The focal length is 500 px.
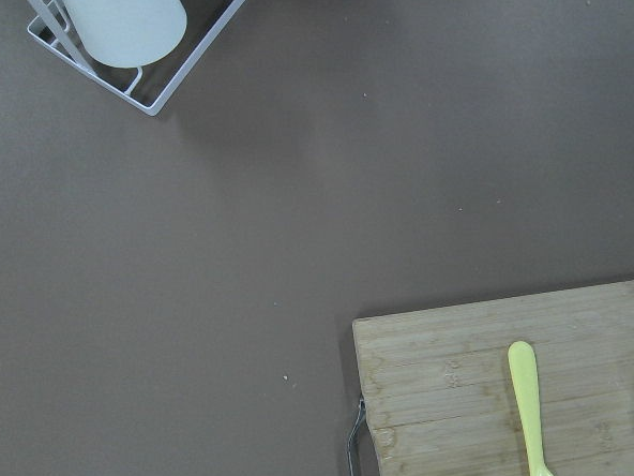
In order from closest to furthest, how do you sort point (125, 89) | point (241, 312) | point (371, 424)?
point (371, 424), point (241, 312), point (125, 89)

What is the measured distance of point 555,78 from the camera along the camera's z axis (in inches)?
18.41

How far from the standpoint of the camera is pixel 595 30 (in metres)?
0.481

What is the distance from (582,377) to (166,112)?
0.414m

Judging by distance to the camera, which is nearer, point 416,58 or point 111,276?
point 111,276

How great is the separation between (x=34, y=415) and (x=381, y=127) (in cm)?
36.8

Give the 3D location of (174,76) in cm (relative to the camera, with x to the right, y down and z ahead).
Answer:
(-12.5, -14.1, 44.0)

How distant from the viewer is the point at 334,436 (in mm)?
393

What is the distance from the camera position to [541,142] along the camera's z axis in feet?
1.490

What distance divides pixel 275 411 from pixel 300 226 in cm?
15.1

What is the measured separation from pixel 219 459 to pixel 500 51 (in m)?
0.436

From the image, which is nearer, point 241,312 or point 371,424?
point 371,424

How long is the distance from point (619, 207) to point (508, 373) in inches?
7.46

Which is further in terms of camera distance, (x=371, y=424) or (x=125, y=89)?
(x=125, y=89)

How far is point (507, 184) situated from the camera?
44.4 cm

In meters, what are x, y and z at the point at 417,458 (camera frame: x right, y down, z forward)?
(0.076, 0.167, 0.375)

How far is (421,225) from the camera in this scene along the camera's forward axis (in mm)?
432

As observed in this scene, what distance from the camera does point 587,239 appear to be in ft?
1.435

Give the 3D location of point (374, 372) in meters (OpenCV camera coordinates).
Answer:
(0.045, 0.105, 0.388)

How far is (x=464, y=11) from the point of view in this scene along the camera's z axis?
47.7cm

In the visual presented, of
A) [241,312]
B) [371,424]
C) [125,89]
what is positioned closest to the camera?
[371,424]

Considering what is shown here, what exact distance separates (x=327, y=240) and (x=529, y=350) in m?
0.185

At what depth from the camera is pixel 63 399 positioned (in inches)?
15.29
